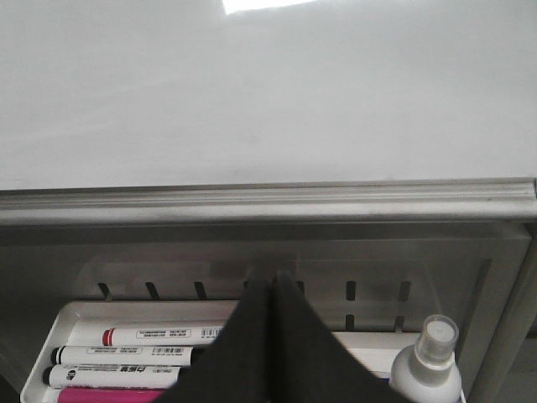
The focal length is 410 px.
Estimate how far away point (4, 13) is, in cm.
24.0
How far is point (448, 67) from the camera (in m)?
0.216
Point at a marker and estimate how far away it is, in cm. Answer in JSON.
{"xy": [144, 377], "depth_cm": 30.2}
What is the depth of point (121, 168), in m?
0.232
